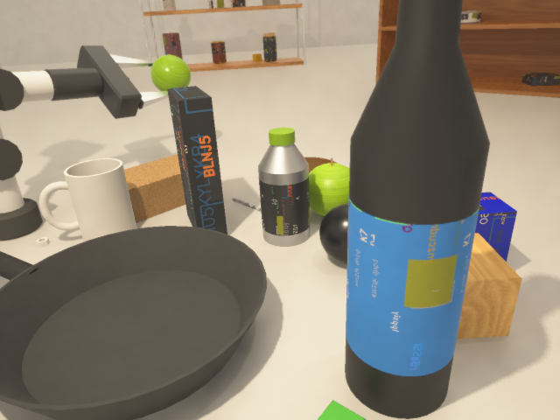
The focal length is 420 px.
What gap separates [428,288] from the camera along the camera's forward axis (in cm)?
24.0

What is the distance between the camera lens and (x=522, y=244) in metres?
0.482

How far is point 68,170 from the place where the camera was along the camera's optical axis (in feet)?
1.686

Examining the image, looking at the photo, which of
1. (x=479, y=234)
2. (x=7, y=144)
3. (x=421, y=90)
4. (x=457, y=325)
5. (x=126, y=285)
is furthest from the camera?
(x=7, y=144)

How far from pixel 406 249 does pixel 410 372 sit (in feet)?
0.299

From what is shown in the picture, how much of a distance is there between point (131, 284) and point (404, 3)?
1.205ft

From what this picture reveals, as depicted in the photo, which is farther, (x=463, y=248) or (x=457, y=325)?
(x=457, y=325)

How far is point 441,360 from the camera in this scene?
0.270 m

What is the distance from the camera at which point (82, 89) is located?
62.3 centimetres

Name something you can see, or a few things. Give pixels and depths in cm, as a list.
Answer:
- pan (124, 321): 38.7 cm
- box (198, 157): 47.7 cm
- mug (94, 199): 49.7 cm
- bottle (284, 191): 47.2 cm

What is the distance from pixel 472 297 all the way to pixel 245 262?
0.673 ft

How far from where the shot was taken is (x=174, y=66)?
2.375 feet

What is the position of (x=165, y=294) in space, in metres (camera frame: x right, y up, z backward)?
(-0.115, -0.085, -0.422)

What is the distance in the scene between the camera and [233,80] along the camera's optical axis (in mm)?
1790

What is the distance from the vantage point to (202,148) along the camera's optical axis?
47.5 cm

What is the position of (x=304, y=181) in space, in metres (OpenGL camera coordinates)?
(0.028, 0.033, -0.479)

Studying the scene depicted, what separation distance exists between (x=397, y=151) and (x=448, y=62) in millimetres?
49

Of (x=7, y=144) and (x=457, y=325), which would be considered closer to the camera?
(x=457, y=325)
